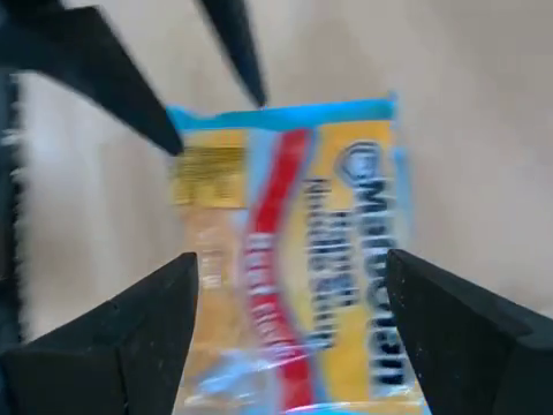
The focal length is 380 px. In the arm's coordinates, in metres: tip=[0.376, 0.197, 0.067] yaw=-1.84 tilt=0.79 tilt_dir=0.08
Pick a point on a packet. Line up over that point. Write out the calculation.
Packet: at (293, 254)
Where the gripper would land: (319, 291)
Gap right in the image: about -0.009 m
Gap up in the image: about 0.015 m
Image right, in the arm's axes = (cos(yaw), sin(yaw)) = (cos(-1.84), sin(-1.84)) = (-0.266, -0.964)
Image up, in the arm's axes = (-sin(yaw), cos(yaw)) = (0.964, -0.266)
Move = gap right * image right + gap up * image up = -0.009 * (-0.266, -0.964) + 0.015 * (0.964, -0.266) = (0.017, 0.005) m
Target = tip + move = (0.376, 0.197) + (0.017, 0.005) = (0.393, 0.202) m
Length of the move = sqrt(0.017^2 + 0.005^2) = 0.018 m
Lined up to begin with (within 0.02 m)? 0.018 < 0.02, so yes
